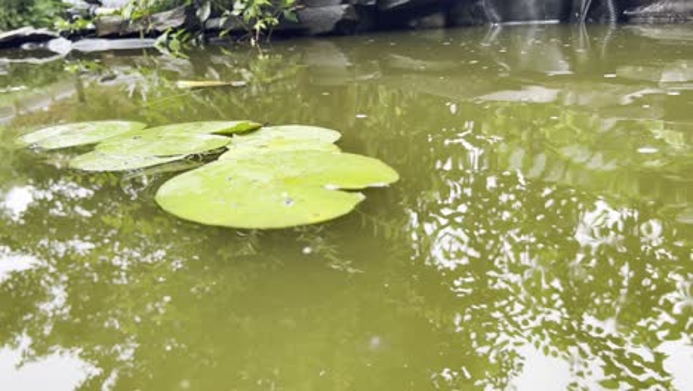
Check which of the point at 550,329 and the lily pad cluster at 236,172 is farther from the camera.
That would be the lily pad cluster at 236,172.
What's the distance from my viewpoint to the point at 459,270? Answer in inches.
It's roughly 26.1 inches from the lens.
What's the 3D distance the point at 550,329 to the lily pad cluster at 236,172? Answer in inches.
Close to 13.6 inches.
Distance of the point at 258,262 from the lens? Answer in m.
I'd estimate 0.678 metres.
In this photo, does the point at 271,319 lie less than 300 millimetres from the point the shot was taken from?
no
